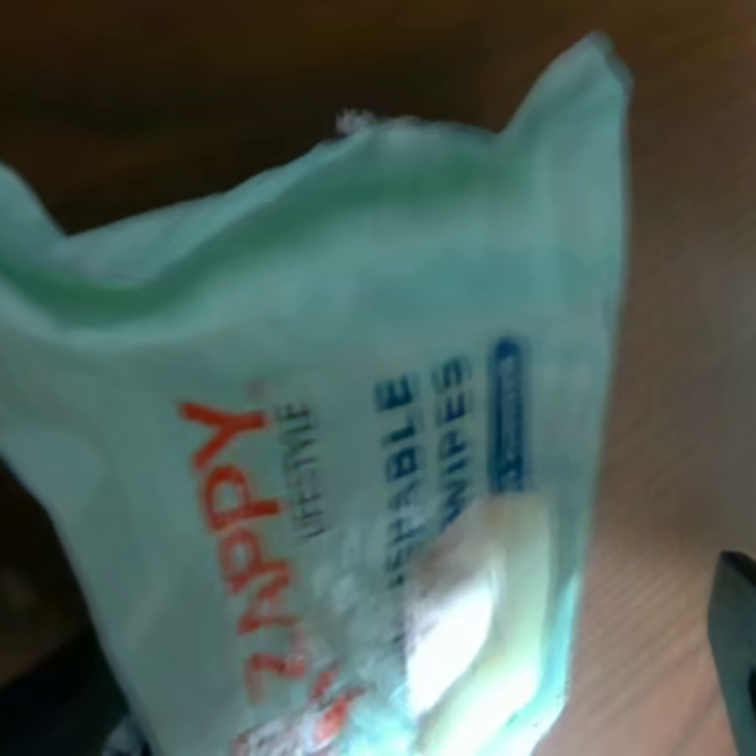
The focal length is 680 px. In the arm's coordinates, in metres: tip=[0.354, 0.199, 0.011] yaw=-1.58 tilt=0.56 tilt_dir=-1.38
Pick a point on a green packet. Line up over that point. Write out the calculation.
Green packet: pixel (282, 370)
Where the gripper would land: (431, 624)
Error right in the picture ≈ -0.022 m
Error up in the picture ≈ 0.044 m
Picture right, in the arm's axes = (cos(yaw), sin(yaw)) = (cos(-1.58), sin(-1.58)) = (-0.009, -1.000)
Picture up, in the arm's axes = (-sin(yaw), cos(yaw)) = (1.000, -0.009)
Move = error right × picture right + error up × picture up = -0.022 × (-0.009, -1.000) + 0.044 × (1.000, -0.009) = (0.044, 0.022) m
Target = tip + move = (0.354, 0.199) + (0.044, 0.022) = (0.398, 0.221) m
Length of the move = √(0.044² + 0.022²) = 0.049 m
Lined up already (within 0.02 m)? 0.049 ≥ 0.02, so no
